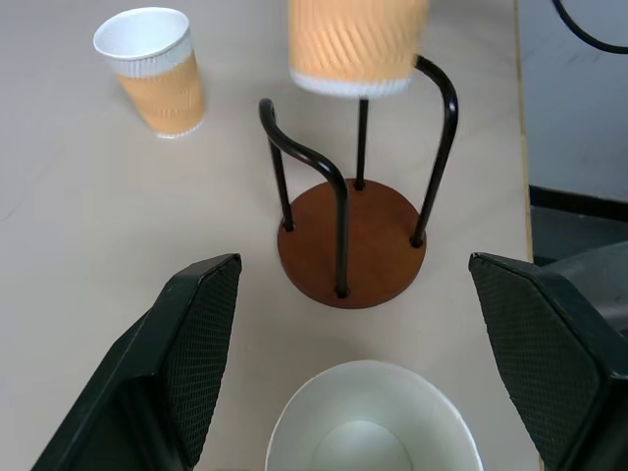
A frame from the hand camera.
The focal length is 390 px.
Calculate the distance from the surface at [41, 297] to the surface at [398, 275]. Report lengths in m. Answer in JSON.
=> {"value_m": 0.249}
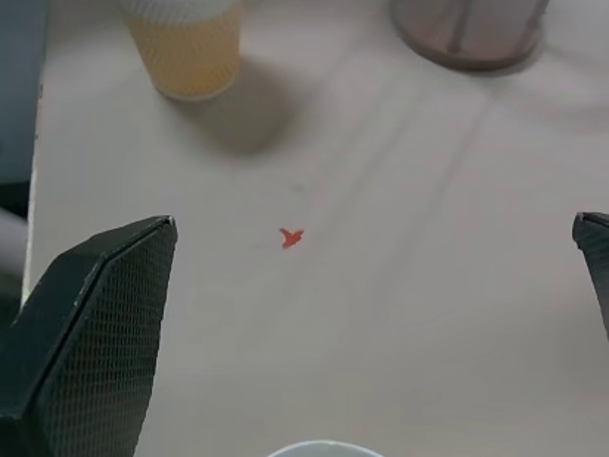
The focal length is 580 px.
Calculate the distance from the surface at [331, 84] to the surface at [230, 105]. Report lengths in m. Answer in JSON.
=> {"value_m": 0.061}
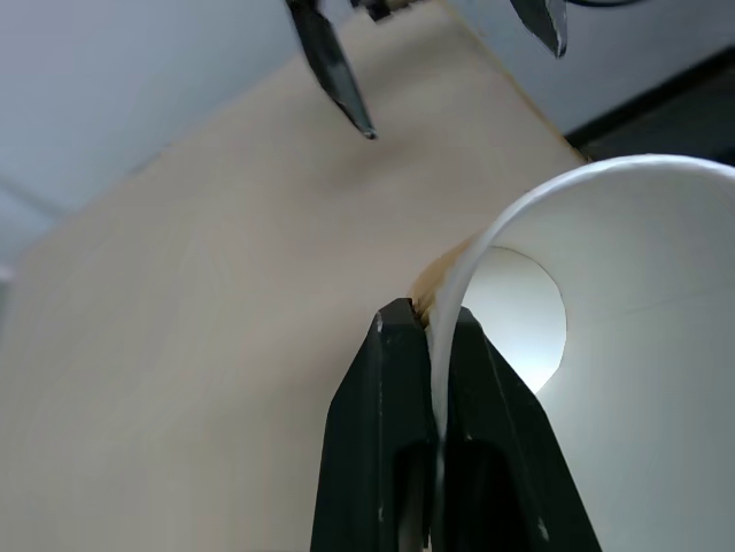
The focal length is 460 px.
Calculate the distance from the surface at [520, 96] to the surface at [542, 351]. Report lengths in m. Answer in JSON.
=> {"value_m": 0.340}
